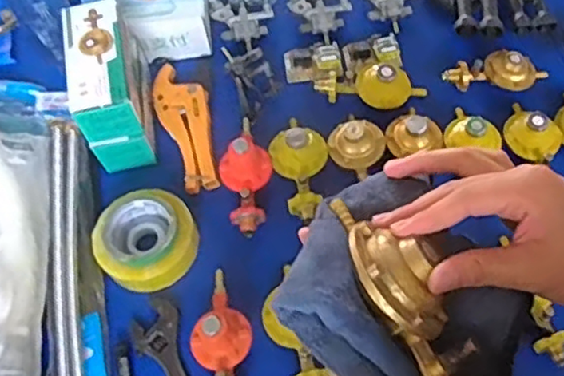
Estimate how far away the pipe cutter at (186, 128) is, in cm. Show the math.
Edge pixels: (170, 63), (189, 193)
True size parallel to the image plane ~ 19.6 cm
Size in the image = sqrt((189 - 170)**2 + (193 - 63)**2) = 131 px
Focal length ~ 640 px
Depth = focal length * true size / size in the image = 640 * 19.6 / 131 = 95.8 cm
